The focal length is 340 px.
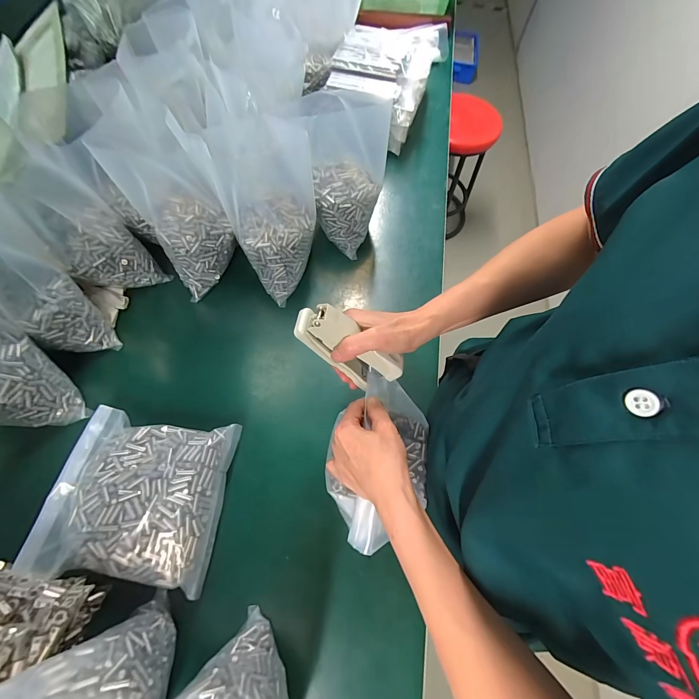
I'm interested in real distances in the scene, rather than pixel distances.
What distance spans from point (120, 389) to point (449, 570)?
1.880 feet

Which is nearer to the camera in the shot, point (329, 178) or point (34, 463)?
point (34, 463)

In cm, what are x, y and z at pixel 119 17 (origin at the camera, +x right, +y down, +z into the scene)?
(-45.4, -65.5, 66.5)

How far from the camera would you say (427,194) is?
2.271ft

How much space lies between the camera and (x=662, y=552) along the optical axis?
11.7 cm

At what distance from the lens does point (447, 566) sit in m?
0.24

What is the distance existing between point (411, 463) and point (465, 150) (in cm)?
128.8

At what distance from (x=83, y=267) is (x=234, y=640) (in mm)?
507

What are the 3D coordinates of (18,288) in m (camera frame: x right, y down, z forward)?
(-0.417, -0.076, 0.425)

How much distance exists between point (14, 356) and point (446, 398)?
508 millimetres

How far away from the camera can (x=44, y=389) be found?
16.59 inches

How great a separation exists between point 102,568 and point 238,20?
2.522ft

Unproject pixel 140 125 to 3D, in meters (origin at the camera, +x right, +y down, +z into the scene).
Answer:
(-0.289, -0.309, 0.466)

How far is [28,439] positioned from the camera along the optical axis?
0.44 meters

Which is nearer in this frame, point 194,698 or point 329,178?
point 194,698

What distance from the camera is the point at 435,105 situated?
0.82 m

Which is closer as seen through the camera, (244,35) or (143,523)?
(143,523)

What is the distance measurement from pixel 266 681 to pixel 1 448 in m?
0.42

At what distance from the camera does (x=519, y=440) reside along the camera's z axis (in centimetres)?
19.2

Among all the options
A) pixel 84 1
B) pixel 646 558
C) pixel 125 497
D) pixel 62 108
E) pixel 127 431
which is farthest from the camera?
pixel 84 1

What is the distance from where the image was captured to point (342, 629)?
38.7cm

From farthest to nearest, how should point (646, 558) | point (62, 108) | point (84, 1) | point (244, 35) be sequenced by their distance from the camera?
point (84, 1)
point (244, 35)
point (62, 108)
point (646, 558)

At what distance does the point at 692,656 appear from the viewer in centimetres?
11.3
